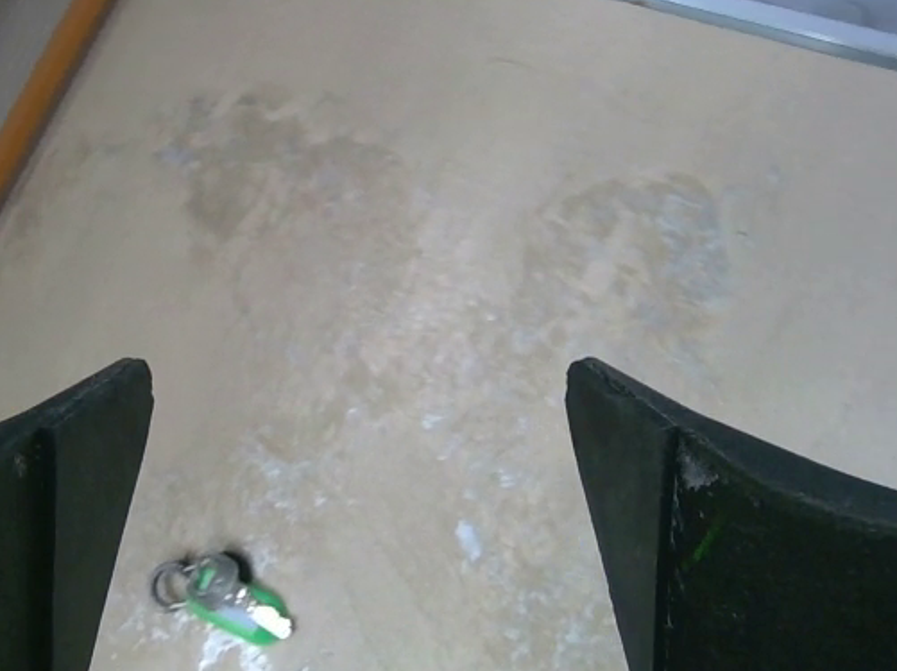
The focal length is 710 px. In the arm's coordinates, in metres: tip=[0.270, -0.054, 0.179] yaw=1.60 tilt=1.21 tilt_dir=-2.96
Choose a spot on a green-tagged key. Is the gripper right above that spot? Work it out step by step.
Green-tagged key: pixel (249, 612)
Where the gripper would land: (512, 439)
Error right in the picture ~ -0.123 m
Error up in the picture ~ -0.073 m
Picture right, in the arm's axes = (cos(yaw), sin(yaw)) = (cos(1.60), sin(1.60)) = (-0.029, 1.000)
Picture up, in the arm's axes = (-sin(yaw), cos(yaw)) = (-1.000, -0.029)
Move = error right * picture right + error up * picture up = -0.123 * (-0.029, 1.000) + (-0.073) * (-1.000, -0.029) = (0.077, -0.121) m
Target = tip + move = (0.270, -0.054) + (0.077, -0.121) = (0.347, -0.175) m
Length of the move = sqrt(0.077**2 + (-0.121)**2) = 0.143 m
Lined up (within 0.02 m)? 0.143 >= 0.02, so no
